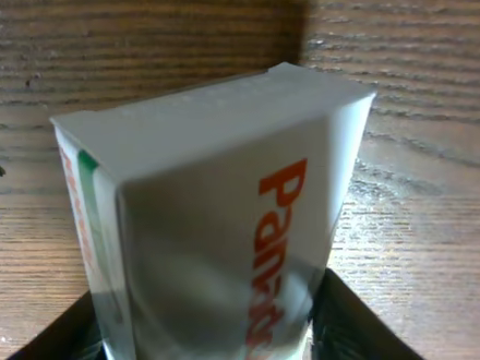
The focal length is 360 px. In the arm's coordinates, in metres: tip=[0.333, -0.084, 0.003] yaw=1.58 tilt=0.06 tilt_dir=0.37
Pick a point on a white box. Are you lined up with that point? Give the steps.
White box: pixel (208, 168)
Spot straight below the gripper: (198, 255)
Error right in the image ≈ 0.001 m
Error up in the image ≈ 0.050 m
Image right, in the arm's axes = (cos(yaw), sin(yaw)) = (cos(1.58), sin(1.58)) = (-0.009, 1.000)
Image up, in the arm's axes = (-sin(yaw), cos(yaw)) = (-1.000, -0.009)
Move = error right × image right + error up × image up = 0.001 × (-0.009, 1.000) + 0.050 × (-1.000, -0.009) = (-0.050, 0.001) m
Target = tip + move = (0.333, -0.084) + (-0.050, 0.001) = (0.283, -0.083) m
Length of the move = √((-0.050)² + 0.001²) = 0.050 m
Lined up (within 0.02 m)? 0.050 ≥ 0.02, so no
